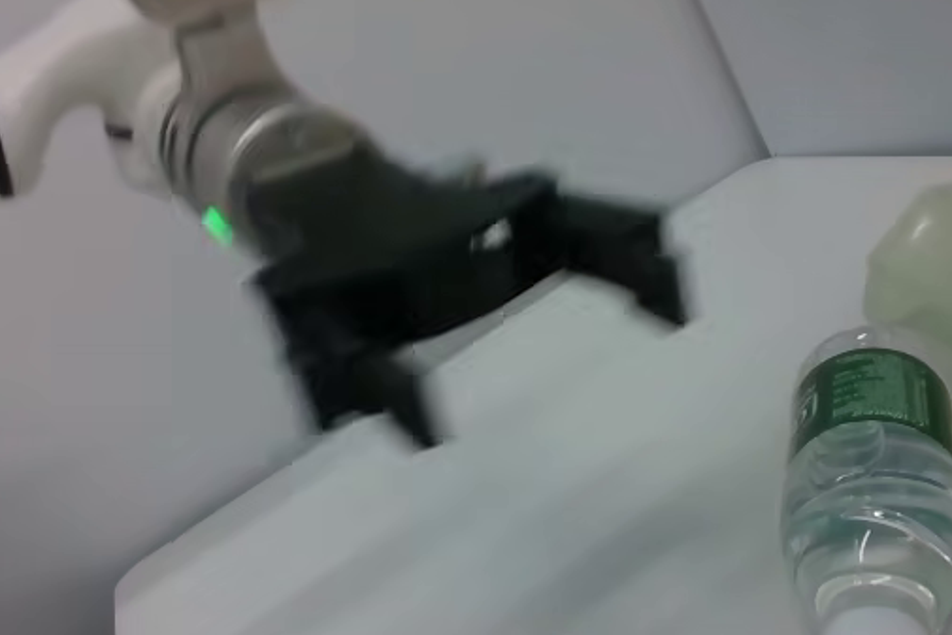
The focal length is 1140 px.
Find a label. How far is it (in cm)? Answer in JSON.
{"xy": [862, 385], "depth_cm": 40.3}
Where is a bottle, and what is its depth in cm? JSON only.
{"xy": [875, 517], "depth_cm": 34.7}
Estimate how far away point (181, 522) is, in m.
0.833
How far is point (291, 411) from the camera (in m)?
0.850
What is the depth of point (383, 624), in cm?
55.4
